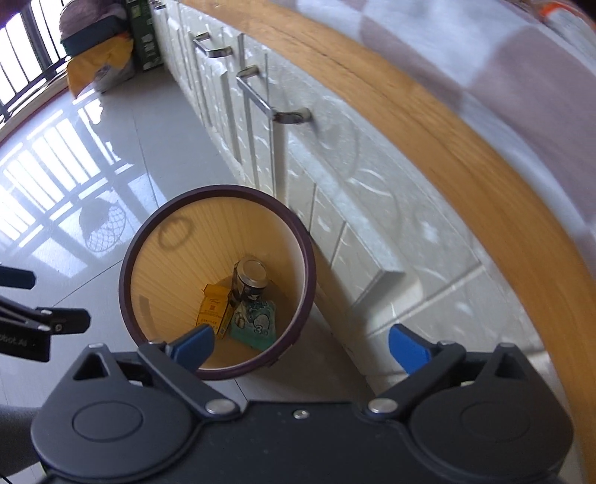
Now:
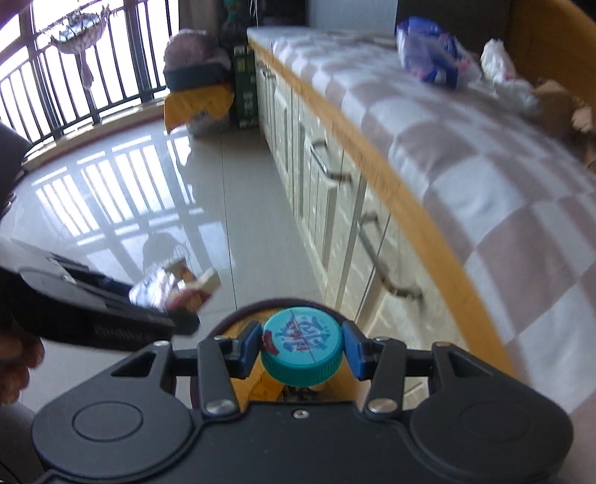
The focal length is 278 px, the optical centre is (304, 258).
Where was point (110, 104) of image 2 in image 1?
[16, 95]
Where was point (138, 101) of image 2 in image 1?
[43, 81]
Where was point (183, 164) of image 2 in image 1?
[96, 123]
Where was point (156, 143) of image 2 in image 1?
[68, 114]
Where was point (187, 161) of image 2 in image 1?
[100, 120]
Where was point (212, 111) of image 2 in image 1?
[114, 62]
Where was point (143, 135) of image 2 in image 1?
[55, 112]
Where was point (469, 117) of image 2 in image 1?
out of view
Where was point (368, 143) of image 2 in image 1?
out of view
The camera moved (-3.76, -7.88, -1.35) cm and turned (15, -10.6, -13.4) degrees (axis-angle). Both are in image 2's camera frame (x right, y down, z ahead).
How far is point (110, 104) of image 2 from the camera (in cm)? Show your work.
Same point in image 1: (16, 95)
Lens distortion: too large to triangulate
Depth by eye ≈ 139.2 cm
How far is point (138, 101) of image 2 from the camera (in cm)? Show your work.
Same point in image 1: (43, 81)
Lens distortion: too large to triangulate
Depth by eye ≈ 146.4 cm
